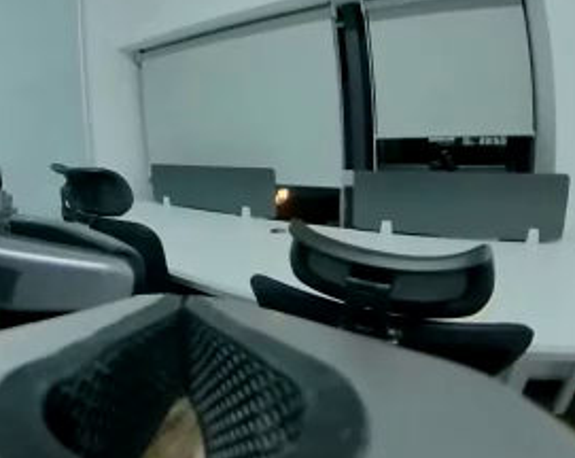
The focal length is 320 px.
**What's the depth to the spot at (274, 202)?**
approximately 155.1 centimeters

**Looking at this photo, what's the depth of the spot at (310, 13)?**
approximately 134.3 centimeters

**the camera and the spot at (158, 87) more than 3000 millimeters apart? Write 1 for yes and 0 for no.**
0

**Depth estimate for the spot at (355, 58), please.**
approximately 139.7 centimeters

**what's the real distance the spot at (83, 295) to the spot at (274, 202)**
approximately 143.3 centimeters

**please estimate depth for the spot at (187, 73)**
approximately 167.9 centimeters

